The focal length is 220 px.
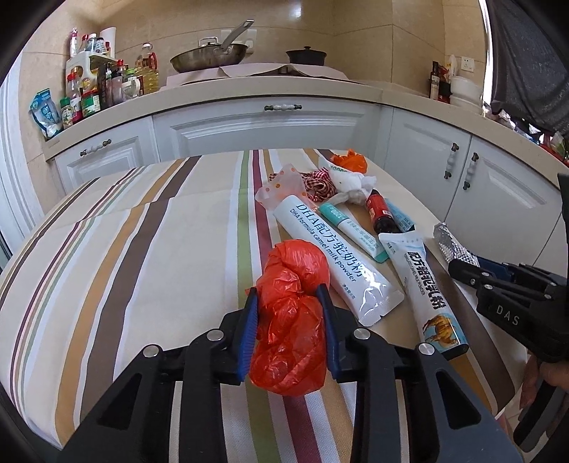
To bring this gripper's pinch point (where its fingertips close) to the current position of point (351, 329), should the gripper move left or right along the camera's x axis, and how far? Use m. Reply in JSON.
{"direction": "right", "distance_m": 0.027}

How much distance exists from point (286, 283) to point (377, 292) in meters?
0.074

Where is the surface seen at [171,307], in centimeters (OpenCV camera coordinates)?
(-8.7, 5.1, 14.1)

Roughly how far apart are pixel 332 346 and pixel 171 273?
5.88 inches

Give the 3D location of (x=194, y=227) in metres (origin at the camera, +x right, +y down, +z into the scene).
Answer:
(-0.100, -0.013, 0.219)

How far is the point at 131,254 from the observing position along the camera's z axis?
0.184m

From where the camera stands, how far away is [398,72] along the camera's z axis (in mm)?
660

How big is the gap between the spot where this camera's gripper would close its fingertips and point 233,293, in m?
0.047

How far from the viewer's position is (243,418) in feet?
0.281

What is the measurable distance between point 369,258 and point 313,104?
0.619 metres

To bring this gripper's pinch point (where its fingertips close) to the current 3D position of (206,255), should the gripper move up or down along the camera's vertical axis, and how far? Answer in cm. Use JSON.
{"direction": "up", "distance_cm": 2.0}

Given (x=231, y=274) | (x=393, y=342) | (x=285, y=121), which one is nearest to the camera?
(x=393, y=342)

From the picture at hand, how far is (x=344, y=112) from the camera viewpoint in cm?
66.1

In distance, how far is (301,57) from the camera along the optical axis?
69.6 cm

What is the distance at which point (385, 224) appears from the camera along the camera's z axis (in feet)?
0.663

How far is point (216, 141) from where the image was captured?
0.583m

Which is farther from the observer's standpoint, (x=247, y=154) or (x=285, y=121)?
(x=285, y=121)

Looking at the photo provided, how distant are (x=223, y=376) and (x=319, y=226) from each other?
5.47 inches

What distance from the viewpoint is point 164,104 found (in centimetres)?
44.0

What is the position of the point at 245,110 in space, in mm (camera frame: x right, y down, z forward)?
(-125, -379, 554)

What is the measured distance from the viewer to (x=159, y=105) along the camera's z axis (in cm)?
43.6

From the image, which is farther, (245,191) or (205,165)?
(205,165)

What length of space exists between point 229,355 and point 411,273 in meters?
0.131

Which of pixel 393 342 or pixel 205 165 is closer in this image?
pixel 393 342

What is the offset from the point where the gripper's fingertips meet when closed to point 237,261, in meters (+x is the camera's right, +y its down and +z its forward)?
(-0.042, -0.016, 0.051)

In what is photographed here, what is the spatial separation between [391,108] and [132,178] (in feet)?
2.793

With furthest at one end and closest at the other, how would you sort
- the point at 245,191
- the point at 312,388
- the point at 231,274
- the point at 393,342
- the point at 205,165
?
the point at 205,165 > the point at 245,191 > the point at 231,274 > the point at 393,342 > the point at 312,388
